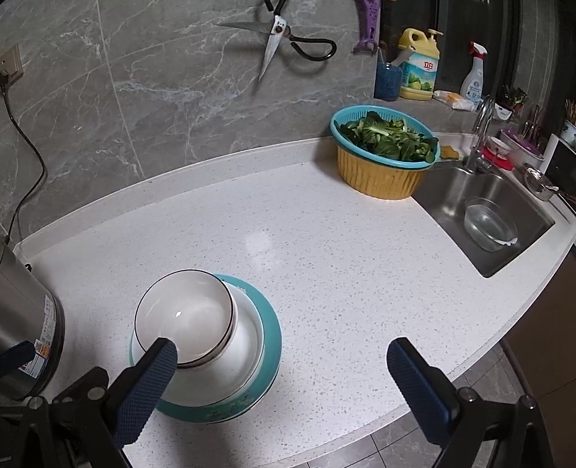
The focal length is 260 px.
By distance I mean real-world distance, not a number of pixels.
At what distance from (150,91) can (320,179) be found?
46.0 cm

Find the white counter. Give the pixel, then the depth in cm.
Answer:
[342,277], 43.0 cm

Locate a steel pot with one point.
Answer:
(4,311)

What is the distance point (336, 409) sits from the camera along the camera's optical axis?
27.5 cm

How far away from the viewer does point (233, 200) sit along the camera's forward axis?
58.2 centimetres

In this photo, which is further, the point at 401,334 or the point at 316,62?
the point at 316,62

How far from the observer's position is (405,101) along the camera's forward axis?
0.68 m

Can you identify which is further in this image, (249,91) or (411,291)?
(249,91)

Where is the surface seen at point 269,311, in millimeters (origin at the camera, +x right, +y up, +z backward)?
(-25, -102, -329)

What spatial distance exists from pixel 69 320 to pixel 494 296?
0.88 m

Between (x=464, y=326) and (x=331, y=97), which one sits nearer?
(x=464, y=326)

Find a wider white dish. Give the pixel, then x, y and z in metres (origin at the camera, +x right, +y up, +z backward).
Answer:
(239, 361), at (-0.054, -0.137, -0.250)

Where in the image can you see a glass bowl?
(488, 230)

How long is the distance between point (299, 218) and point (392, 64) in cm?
54.7

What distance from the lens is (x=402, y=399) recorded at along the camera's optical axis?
279 millimetres

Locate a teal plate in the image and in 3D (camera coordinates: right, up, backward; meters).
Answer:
[269,352], at (-0.021, -0.140, -0.279)

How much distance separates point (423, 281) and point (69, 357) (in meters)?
0.68

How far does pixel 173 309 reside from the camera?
0.29 metres

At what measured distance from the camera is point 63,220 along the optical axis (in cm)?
48.5

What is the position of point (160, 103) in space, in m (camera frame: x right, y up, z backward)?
(-0.268, 0.293, -0.452)

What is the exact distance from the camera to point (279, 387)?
0.979 feet

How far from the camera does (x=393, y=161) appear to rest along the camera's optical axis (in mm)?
489
